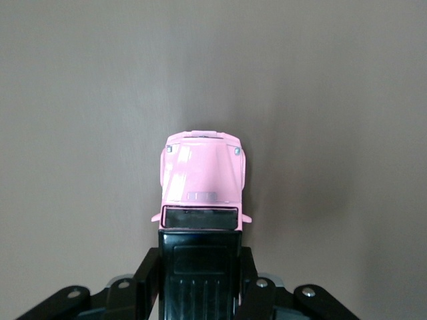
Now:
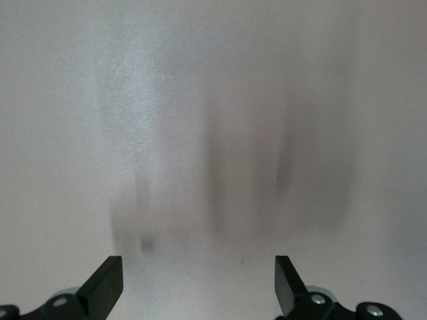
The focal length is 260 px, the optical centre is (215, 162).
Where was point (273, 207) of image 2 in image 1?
out of view
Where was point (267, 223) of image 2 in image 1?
out of view
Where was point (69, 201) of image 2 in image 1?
out of view
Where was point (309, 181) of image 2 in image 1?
out of view
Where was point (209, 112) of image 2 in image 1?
out of view
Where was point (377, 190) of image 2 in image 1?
out of view
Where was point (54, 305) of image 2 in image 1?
on the gripper
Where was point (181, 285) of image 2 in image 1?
out of view
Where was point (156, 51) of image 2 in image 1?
out of view
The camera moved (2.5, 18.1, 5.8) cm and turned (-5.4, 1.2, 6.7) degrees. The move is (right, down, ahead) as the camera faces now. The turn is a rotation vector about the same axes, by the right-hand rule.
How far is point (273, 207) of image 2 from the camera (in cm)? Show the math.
Same point in image 1: out of view, so can't triangulate
Depth by eye: about 17.6 cm
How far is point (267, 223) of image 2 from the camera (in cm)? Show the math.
Same point in image 1: out of view, so can't triangulate
Depth by eye: about 17.8 cm
